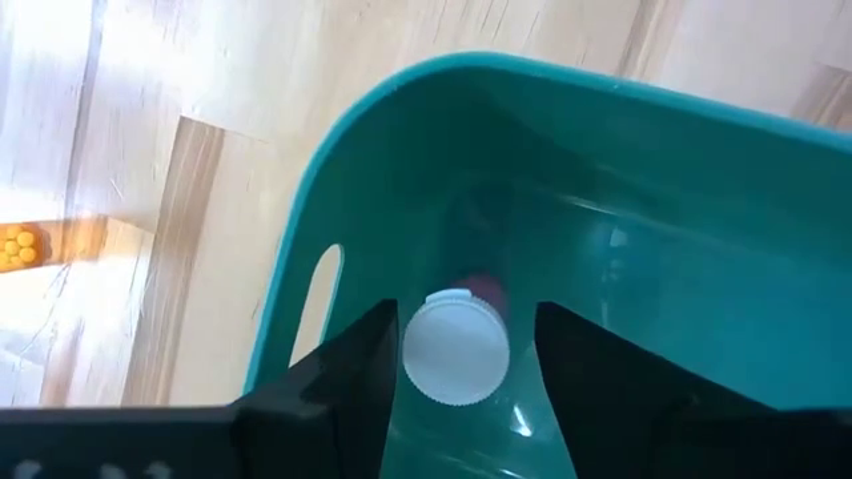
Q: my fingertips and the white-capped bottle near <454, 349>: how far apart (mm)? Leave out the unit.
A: 10
